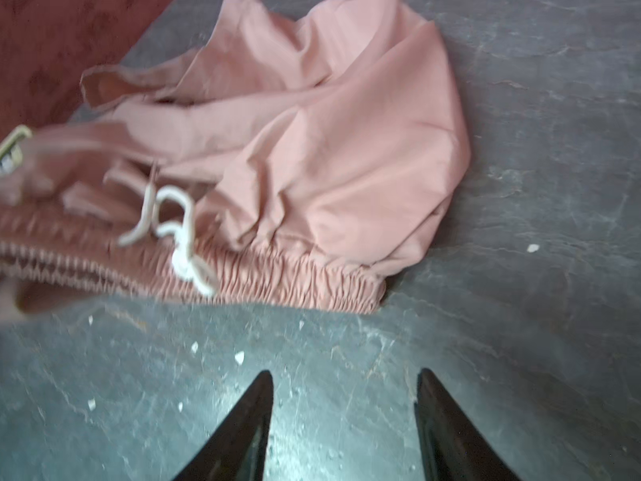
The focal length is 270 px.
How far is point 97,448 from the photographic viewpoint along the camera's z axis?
257 millimetres

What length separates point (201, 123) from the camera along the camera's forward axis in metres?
0.238

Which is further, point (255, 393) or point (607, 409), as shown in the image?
point (607, 409)

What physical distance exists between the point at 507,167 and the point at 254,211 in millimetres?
200

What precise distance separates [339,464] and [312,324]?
0.089 meters

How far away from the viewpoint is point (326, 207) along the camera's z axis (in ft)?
0.600

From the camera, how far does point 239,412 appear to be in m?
0.077

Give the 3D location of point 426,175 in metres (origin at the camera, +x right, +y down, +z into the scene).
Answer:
(0.069, -0.040, 0.171)

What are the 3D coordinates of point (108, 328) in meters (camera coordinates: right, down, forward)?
(-0.217, 0.085, 0.298)

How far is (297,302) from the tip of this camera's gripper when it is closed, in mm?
102

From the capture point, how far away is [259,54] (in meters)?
0.277

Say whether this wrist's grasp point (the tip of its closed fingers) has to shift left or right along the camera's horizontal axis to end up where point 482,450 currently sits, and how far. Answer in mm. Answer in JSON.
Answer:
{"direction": "right", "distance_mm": 30}

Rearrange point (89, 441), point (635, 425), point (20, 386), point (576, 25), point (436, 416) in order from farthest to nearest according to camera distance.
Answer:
1. point (20, 386)
2. point (89, 441)
3. point (576, 25)
4. point (635, 425)
5. point (436, 416)

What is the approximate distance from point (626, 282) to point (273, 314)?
25.0cm

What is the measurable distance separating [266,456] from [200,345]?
0.339 ft

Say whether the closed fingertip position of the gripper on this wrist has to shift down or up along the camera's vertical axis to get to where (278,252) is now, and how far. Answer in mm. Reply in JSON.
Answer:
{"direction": "up", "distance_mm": 40}

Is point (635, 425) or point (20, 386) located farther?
point (20, 386)

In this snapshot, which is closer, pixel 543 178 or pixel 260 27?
pixel 543 178

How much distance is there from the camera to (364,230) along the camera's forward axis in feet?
0.567

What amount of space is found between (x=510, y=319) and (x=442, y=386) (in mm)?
136

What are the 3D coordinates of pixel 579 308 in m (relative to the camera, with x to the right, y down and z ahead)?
(0.168, 0.041, 0.163)

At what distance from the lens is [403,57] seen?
181 mm

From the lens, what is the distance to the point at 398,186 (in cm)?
17.5

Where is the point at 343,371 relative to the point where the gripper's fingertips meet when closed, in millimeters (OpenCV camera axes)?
(12, 43, 108)

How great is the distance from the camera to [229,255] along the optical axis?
189mm

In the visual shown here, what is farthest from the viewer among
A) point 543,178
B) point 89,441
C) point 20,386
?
point 20,386

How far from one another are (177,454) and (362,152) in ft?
0.861
